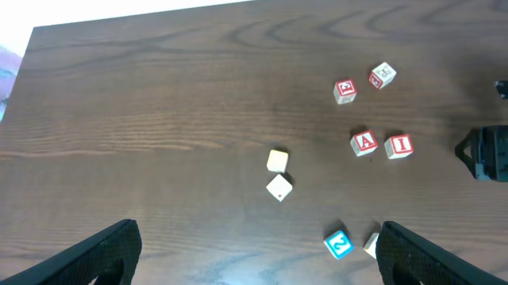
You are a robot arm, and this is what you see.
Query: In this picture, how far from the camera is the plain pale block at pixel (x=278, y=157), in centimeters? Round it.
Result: Maybe 43 cm.
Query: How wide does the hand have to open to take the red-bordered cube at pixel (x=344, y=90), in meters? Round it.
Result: Maybe 0.04 m.
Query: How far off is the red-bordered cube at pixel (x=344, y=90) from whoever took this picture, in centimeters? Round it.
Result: The camera is 45 cm from the red-bordered cube at pixel (x=344, y=90).
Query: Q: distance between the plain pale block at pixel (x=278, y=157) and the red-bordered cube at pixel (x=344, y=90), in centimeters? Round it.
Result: Roughly 17 cm in a straight line.
